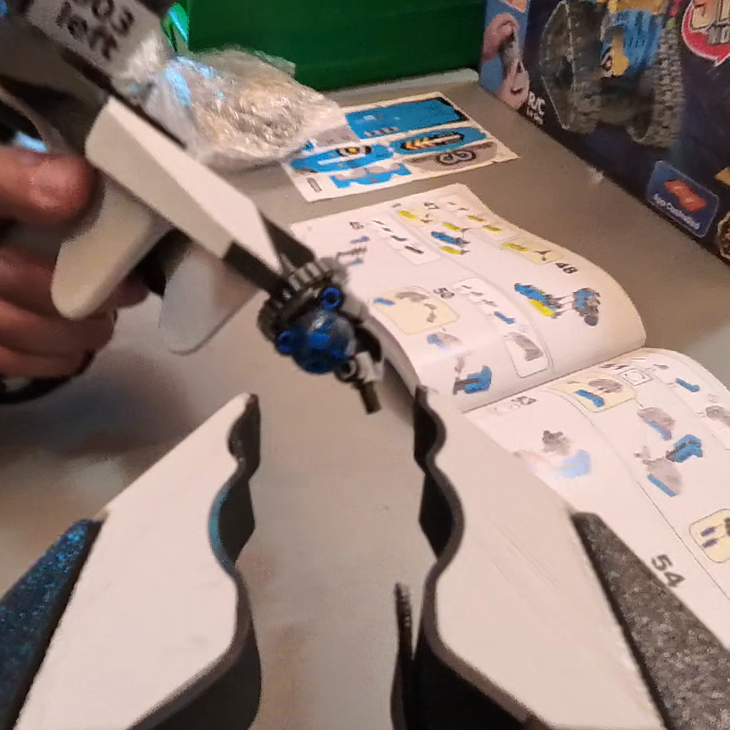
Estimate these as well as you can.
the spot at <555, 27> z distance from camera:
44.6 cm
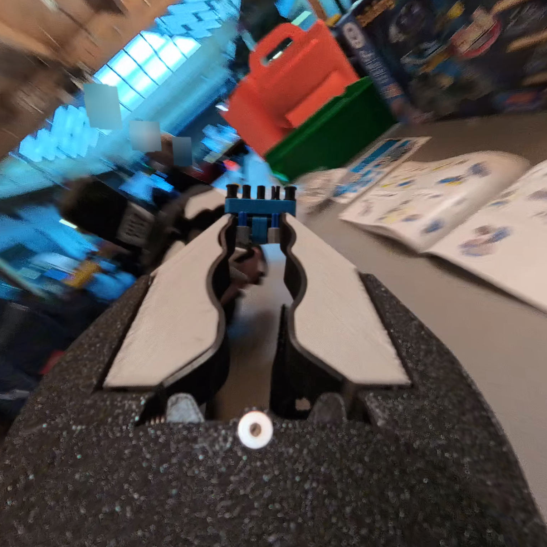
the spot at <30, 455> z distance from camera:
5.3 cm
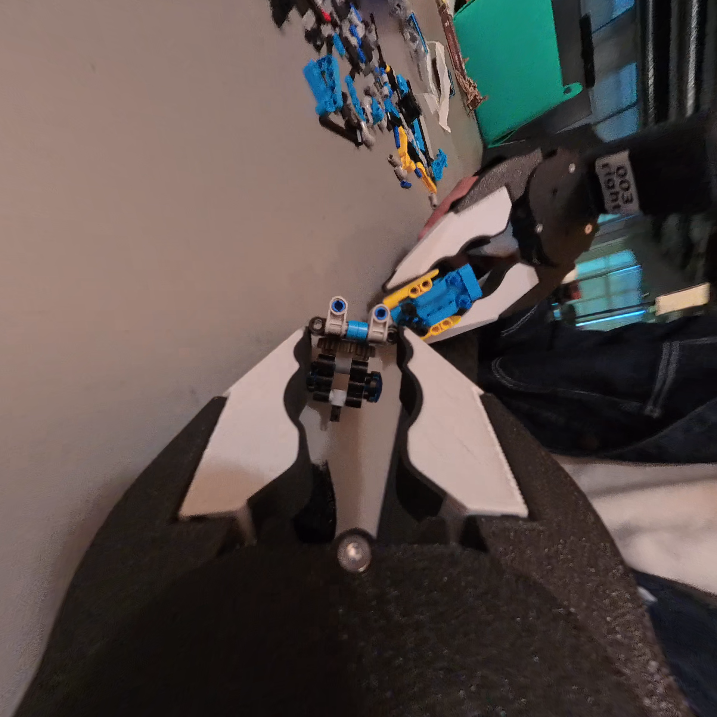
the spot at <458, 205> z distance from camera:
19.3 cm
